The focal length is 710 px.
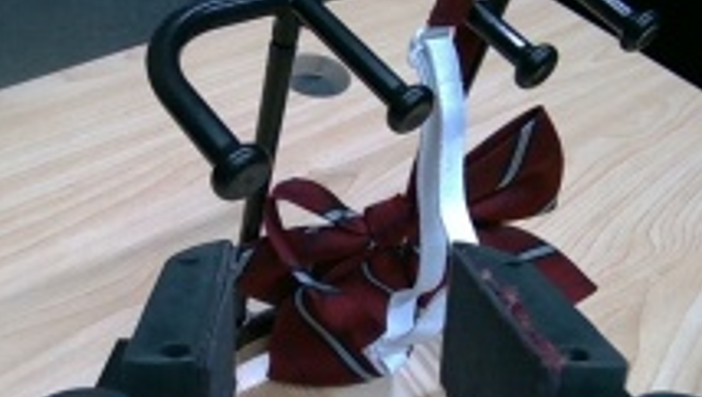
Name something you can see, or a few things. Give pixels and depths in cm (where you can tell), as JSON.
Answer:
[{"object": "bow tie", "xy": [398, 264]}, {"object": "top bar carrying short pegs", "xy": [365, 67], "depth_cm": 17.6}, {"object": "white strap", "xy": [431, 165], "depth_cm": 21.0}]

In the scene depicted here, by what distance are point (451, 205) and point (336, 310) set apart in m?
0.068

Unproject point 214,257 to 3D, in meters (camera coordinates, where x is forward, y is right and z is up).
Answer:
(0.096, -0.019, -0.008)

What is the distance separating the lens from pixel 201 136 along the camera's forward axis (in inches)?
5.80

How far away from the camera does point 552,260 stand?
0.968 ft

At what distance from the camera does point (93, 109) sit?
429mm

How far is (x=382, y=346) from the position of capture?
244 mm

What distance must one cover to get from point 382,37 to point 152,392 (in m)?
0.496

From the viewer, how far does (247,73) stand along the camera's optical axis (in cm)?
48.3

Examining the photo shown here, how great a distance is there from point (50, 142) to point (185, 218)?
0.097 metres

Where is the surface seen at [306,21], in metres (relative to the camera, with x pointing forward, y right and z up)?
(0.187, -0.012, 0.045)

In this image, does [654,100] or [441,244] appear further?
[654,100]

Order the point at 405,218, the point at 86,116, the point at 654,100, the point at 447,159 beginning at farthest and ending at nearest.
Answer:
the point at 654,100, the point at 86,116, the point at 405,218, the point at 447,159

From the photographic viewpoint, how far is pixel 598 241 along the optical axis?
43.2cm

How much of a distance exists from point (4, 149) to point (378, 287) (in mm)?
243

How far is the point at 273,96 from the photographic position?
8.46 inches

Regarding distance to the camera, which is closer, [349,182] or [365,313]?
[365,313]

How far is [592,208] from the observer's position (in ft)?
1.487
